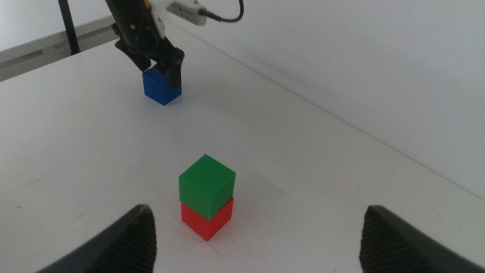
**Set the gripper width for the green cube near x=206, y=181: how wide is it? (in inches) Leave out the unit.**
2.7

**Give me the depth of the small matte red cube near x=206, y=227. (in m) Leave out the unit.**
0.458

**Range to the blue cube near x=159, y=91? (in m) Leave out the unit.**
0.638

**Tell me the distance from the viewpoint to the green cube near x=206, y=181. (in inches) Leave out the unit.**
16.3

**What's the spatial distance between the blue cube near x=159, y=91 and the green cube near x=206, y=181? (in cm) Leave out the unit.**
28.6

